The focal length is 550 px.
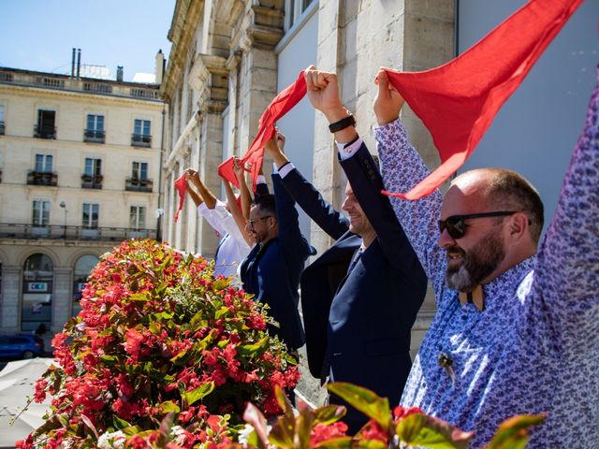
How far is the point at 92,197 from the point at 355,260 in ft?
123

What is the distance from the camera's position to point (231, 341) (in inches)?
77.5

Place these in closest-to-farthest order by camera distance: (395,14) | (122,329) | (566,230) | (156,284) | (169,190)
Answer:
(566,230) < (122,329) < (156,284) < (395,14) < (169,190)

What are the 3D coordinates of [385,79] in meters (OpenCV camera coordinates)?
(0.35, -0.60, 2.27)

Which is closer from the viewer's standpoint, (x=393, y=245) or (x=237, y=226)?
(x=393, y=245)

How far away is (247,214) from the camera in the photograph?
4.67 meters

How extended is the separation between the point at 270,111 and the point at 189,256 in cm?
109

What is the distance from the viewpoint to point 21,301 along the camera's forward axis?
34.7 m

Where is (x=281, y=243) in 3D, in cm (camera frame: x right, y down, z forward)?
(-12, 12, 349)

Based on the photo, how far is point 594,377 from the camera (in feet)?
4.56

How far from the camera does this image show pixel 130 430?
4.73 ft

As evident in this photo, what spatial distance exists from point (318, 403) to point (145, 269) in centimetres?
254

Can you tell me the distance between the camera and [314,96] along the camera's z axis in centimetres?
252

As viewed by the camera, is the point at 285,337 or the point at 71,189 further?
the point at 71,189

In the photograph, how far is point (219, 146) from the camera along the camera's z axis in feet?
40.5

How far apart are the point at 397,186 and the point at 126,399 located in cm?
119

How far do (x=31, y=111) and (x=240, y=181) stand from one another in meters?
36.5

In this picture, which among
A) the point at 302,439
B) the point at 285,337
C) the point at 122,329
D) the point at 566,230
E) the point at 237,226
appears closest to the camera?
the point at 302,439

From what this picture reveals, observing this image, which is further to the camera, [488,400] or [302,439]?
[488,400]

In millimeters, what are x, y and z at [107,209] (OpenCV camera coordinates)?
(-13101, -1052, 37656)

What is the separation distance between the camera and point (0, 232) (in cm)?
3491

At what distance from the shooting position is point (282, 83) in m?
8.37

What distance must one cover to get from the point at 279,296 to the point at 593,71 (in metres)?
2.11
